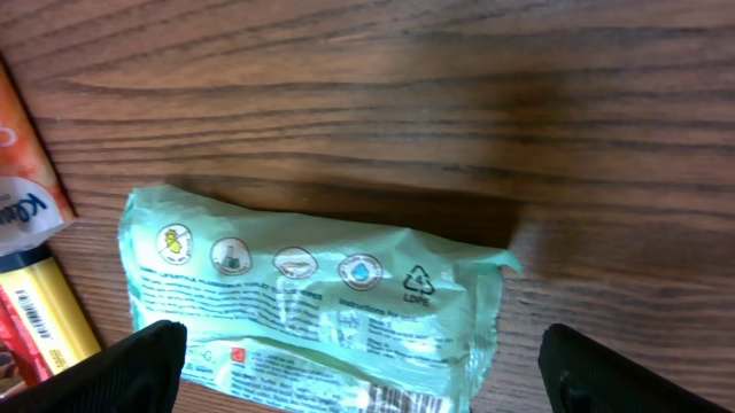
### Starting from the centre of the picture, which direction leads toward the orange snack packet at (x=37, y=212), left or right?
left

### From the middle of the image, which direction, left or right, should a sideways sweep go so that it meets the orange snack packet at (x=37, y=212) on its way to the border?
left

